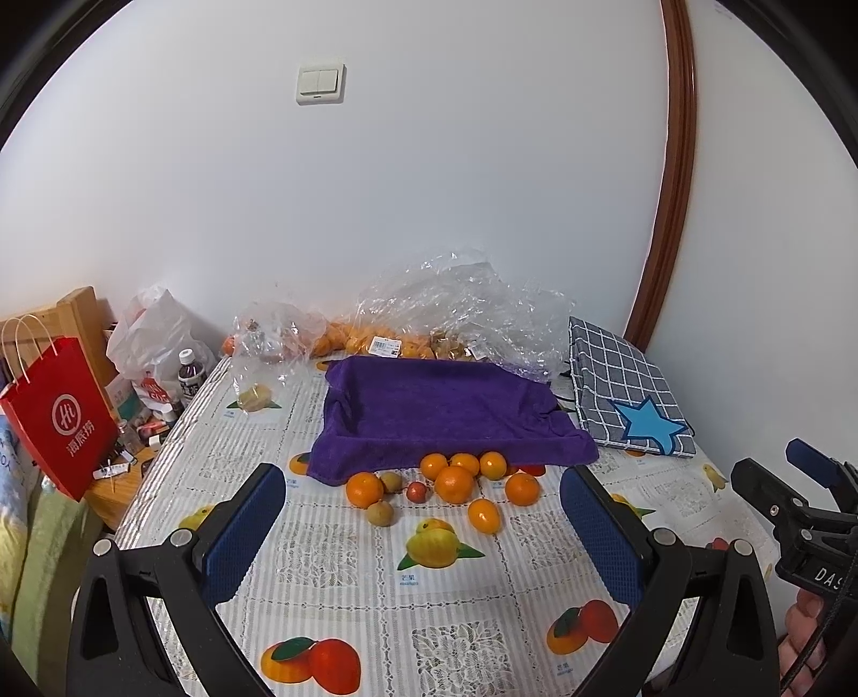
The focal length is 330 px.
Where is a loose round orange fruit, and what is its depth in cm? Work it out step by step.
Location: (455, 484)
Opposite edges: (436, 478), (473, 491)
Span in pixels = √((473 - 436)² + (491 - 478)²) = 39 px
Physical span ≈ 4.3 cm
Depth = focal length × physical span / span in pixels = 330 × 4.3 / 39 = 36.4 cm
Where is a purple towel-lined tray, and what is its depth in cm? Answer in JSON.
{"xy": [444, 407], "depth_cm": 50.7}
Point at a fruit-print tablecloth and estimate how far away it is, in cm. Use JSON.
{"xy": [343, 558], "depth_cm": 27.1}
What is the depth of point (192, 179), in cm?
47.3
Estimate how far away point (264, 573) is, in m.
0.241
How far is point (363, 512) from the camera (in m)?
0.328
